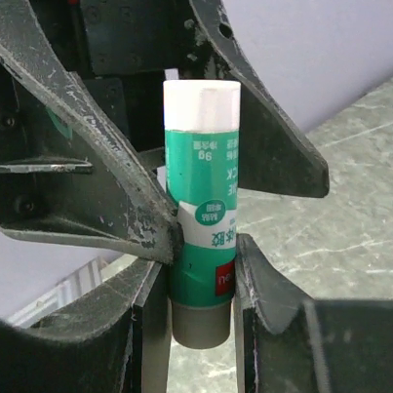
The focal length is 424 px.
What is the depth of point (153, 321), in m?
0.097
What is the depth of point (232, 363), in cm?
55.0
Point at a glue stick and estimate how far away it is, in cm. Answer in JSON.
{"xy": [202, 201], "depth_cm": 10.9}
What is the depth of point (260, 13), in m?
0.675
